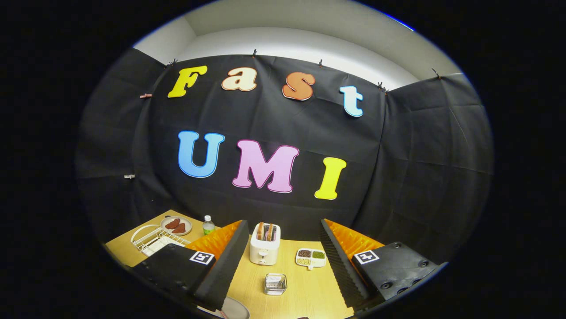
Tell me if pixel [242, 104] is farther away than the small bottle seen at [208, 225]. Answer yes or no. yes
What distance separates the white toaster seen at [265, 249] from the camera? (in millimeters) 452 mm
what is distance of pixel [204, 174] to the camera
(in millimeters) 732 mm
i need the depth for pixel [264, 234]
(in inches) 21.5 in
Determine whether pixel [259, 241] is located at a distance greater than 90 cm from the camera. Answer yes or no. no
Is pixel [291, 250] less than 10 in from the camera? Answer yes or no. no
